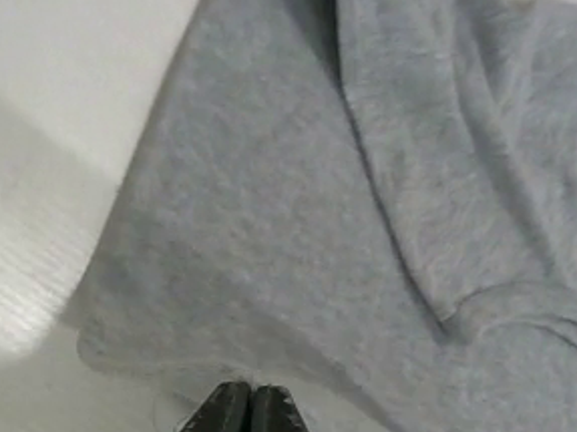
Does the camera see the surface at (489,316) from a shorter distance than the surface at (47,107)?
No
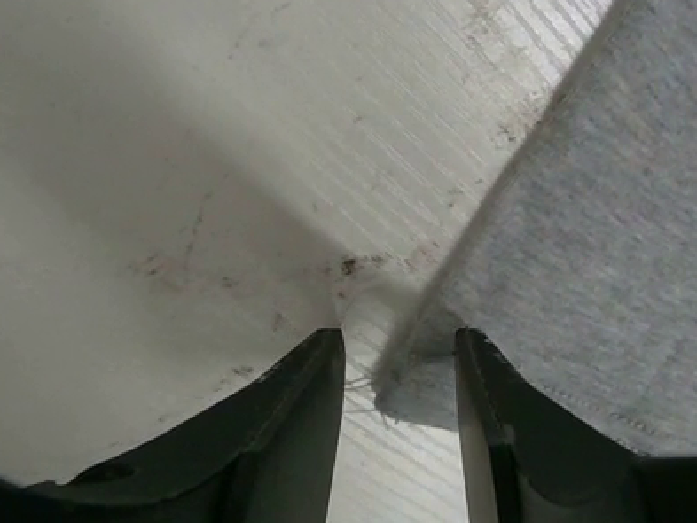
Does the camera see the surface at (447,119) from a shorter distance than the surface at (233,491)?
No
